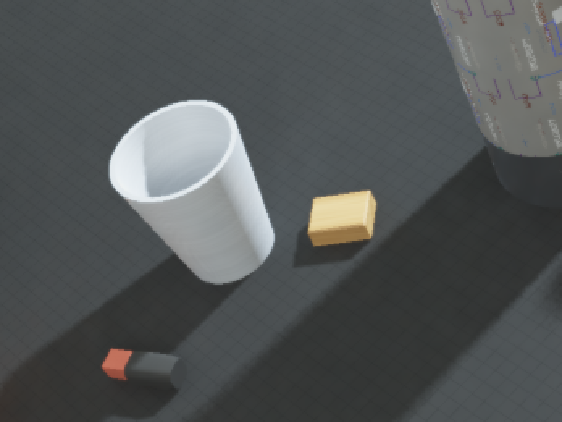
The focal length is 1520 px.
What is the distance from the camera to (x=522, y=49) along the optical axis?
2.355 ft

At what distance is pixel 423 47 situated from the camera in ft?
3.027

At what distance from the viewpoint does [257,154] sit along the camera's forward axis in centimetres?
91.2

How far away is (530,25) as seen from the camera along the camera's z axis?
2.319 feet

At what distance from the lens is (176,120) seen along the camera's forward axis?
0.840 metres

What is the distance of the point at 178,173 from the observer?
0.857m

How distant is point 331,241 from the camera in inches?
32.99

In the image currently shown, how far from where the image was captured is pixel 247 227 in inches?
32.55
